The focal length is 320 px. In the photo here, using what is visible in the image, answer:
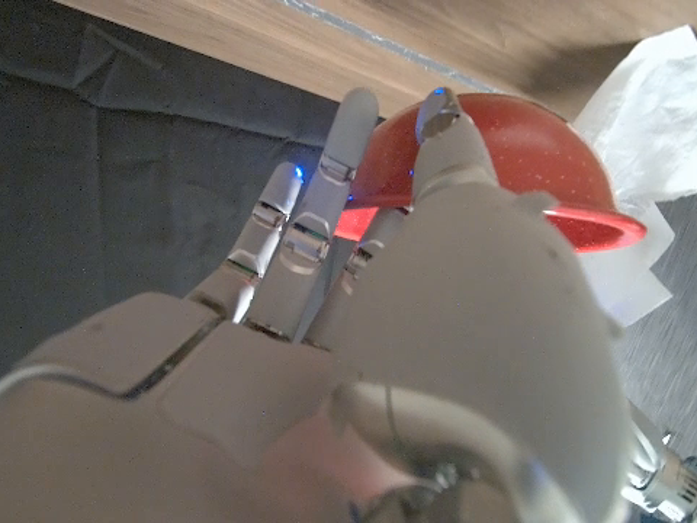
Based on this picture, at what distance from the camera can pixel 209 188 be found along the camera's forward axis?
0.53 m

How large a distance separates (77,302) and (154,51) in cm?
37.8

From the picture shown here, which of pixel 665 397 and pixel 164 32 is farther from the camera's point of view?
pixel 665 397

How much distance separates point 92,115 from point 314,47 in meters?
0.34

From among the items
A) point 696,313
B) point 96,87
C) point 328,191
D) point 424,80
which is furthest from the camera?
point 696,313

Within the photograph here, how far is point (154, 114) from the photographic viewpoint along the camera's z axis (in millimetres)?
480

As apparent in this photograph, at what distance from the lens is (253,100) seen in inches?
20.50

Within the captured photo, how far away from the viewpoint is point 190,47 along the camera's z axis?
462 mm

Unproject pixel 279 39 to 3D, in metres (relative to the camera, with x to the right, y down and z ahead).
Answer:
(-0.078, -0.229, 0.368)

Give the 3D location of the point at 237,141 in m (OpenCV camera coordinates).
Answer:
(-0.181, -0.179, 0.526)

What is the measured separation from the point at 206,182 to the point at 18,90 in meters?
0.25

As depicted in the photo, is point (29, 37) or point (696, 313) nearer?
point (29, 37)

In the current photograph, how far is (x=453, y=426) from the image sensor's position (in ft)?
0.16

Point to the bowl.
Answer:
(508, 166)

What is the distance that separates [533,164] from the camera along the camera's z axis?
0.12m

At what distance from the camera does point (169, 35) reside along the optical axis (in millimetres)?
434

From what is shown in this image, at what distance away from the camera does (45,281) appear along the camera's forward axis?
1.603ft

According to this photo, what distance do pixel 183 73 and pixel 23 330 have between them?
449 mm
